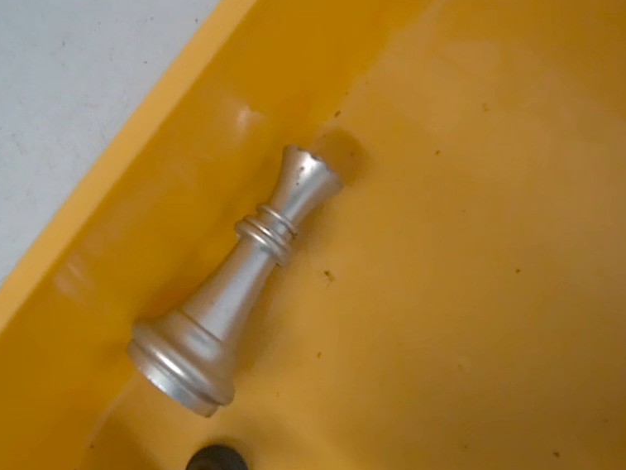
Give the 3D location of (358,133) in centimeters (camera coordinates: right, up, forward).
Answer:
(1.1, 2.5, 15.7)

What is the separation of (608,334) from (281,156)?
0.093 m

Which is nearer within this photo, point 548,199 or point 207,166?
point 207,166

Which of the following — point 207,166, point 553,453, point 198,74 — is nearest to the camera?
point 198,74

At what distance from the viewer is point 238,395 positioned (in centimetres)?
14.9

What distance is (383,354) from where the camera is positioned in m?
0.150

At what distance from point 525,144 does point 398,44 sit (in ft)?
0.138

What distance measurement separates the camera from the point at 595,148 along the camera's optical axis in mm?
156

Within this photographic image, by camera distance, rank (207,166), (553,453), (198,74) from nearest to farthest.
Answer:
1. (198,74)
2. (207,166)
3. (553,453)

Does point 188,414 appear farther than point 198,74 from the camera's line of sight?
Yes

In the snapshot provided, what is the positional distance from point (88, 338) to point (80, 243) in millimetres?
32

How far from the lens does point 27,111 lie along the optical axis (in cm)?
16.5

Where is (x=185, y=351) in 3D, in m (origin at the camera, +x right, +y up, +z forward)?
(-0.030, -0.026, 0.127)

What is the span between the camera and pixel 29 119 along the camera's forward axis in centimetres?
16.5

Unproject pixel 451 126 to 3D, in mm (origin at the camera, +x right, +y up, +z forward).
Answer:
(36, 27, 157)

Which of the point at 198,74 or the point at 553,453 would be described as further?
the point at 553,453

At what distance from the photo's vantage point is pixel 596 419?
0.147m

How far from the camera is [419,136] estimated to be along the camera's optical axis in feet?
0.515

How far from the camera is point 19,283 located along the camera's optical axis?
0.308 feet

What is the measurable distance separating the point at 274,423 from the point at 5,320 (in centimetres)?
7.8

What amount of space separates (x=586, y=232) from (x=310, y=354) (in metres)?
0.077

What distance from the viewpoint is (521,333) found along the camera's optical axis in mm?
150
